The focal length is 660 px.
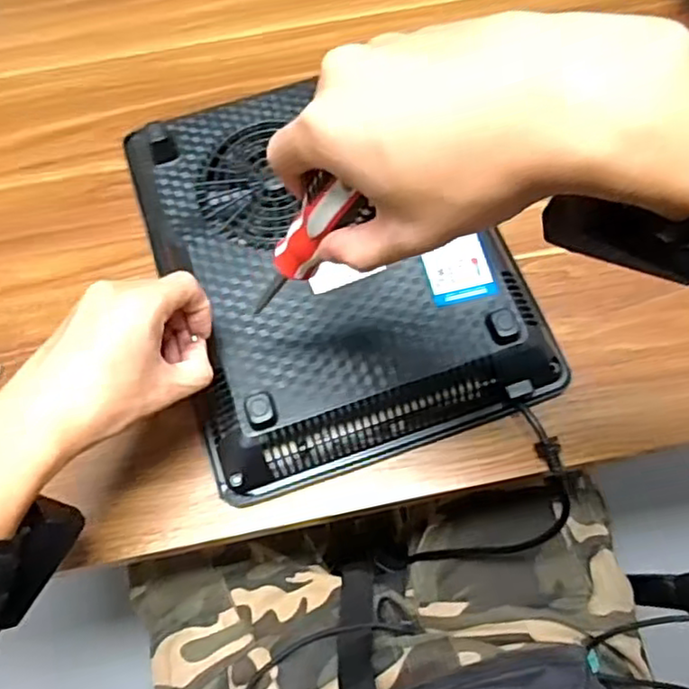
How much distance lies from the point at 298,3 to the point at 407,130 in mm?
531

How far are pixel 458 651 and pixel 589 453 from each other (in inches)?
8.43

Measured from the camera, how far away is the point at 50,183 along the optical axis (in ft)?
1.920

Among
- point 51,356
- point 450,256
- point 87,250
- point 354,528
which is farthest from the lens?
point 354,528

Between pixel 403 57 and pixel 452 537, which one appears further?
pixel 452 537

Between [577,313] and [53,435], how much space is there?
40.3 centimetres

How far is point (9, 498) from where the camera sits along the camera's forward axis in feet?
1.089

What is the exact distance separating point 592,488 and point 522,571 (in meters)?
0.139

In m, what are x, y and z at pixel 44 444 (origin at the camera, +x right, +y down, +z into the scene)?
(-0.156, 0.052, 0.341)

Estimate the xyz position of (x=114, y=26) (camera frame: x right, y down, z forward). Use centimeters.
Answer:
(-23.2, -32.1, 66.2)

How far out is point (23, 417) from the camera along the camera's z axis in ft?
1.121

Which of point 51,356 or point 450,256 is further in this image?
point 450,256

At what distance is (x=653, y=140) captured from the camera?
19.7cm

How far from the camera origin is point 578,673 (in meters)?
0.549

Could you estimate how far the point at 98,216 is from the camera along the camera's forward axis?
565 millimetres

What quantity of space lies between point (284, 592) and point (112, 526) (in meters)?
0.220

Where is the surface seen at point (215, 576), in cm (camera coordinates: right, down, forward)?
(-12.2, 22.1, 62.3)

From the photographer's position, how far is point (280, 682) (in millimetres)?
592

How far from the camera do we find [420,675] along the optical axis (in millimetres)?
559

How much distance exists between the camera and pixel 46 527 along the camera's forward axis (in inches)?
14.68

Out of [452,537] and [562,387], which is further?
[452,537]

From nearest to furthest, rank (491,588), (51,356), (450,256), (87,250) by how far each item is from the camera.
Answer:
1. (51,356)
2. (450,256)
3. (87,250)
4. (491,588)

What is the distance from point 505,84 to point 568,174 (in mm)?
34
